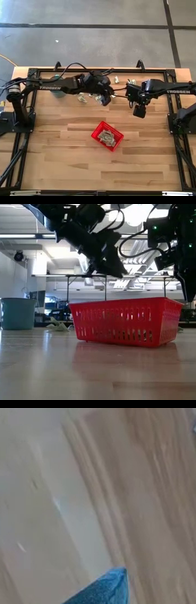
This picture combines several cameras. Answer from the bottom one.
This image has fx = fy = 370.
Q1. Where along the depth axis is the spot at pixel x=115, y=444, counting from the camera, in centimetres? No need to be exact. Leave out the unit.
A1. 18

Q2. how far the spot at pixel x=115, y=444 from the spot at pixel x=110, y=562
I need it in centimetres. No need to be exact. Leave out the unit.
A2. 6

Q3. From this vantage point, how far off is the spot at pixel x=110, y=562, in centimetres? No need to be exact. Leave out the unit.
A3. 20

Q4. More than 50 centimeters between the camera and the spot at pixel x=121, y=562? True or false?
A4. false

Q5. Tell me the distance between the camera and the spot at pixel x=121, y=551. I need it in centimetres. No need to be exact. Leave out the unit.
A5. 19

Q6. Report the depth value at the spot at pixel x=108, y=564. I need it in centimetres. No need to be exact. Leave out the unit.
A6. 20

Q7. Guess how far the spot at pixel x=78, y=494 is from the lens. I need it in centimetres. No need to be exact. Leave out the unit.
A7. 19

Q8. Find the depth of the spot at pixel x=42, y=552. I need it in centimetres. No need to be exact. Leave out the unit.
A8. 20

